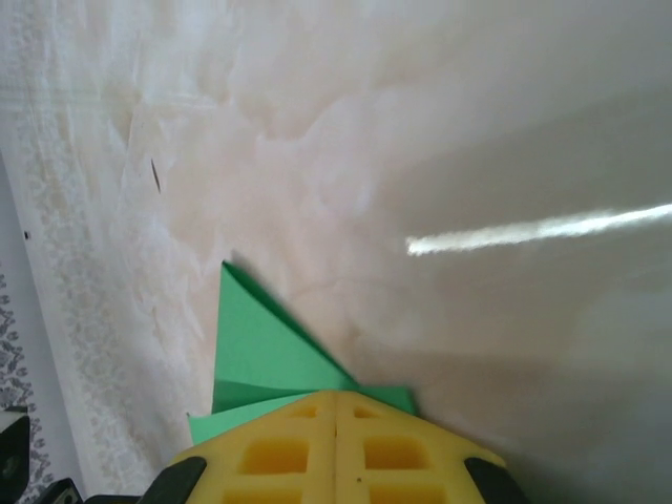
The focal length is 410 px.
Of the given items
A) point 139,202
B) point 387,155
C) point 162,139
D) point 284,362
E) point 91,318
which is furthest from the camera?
point 91,318

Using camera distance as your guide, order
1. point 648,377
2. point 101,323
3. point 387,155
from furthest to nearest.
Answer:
point 101,323 > point 387,155 > point 648,377

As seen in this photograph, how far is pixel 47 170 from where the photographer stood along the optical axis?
1.102 ft

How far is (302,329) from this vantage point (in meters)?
0.105

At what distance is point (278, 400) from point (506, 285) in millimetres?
71

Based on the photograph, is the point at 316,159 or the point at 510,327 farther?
the point at 316,159

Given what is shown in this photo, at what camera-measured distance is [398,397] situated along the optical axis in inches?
3.26

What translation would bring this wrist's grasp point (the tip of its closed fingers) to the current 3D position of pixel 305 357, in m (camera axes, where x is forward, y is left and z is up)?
(0.007, 0.008, 0.011)

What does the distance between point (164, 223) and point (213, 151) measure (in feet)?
0.177

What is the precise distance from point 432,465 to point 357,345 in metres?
0.032

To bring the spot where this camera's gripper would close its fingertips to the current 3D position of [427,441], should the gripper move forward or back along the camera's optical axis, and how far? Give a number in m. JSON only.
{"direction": "back", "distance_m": 0.025}

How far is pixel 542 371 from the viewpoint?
61mm

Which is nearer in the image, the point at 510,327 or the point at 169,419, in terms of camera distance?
the point at 510,327

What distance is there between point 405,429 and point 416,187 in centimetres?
4.2

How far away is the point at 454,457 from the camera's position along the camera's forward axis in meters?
0.063

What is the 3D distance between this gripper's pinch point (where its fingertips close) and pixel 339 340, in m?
0.016

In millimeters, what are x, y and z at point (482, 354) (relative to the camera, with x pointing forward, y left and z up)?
(68, -24, -16)

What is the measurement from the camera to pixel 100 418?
384 millimetres

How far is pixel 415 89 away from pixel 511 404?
0.053 meters

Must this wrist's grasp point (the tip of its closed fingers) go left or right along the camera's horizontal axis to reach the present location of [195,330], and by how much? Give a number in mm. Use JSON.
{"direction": "left", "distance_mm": 55}

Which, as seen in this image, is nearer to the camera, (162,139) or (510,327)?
(510,327)

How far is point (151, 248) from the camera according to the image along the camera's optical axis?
0.589 feet

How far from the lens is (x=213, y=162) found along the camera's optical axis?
12.3cm

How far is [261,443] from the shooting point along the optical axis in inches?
2.75

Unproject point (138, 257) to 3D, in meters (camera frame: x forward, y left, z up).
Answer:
(0.196, 0.095, -0.001)

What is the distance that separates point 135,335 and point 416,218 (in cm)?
20.4

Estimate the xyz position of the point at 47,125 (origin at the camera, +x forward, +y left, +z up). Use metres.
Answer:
(0.303, 0.215, 0.097)
